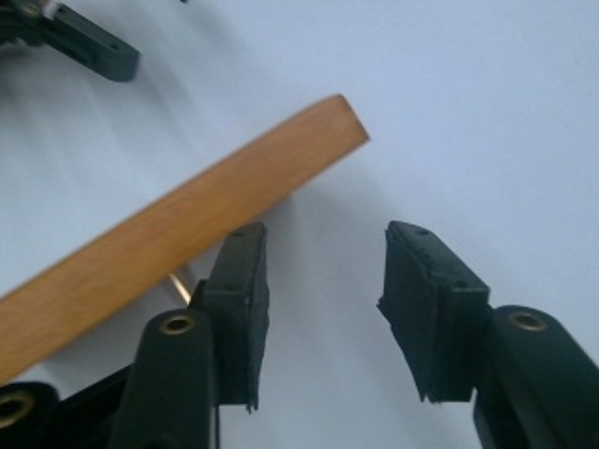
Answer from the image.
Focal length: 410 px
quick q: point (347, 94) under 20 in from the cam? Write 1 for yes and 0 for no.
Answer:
1
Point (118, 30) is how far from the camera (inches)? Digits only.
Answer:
11.9
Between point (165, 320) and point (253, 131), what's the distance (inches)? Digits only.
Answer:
8.5
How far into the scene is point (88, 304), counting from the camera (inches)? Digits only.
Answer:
5.2
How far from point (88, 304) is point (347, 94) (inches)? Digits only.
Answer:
8.4
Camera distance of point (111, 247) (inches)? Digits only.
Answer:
5.5
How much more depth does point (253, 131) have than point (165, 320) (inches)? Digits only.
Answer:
7.9
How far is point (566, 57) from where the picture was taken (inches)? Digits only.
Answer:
11.6
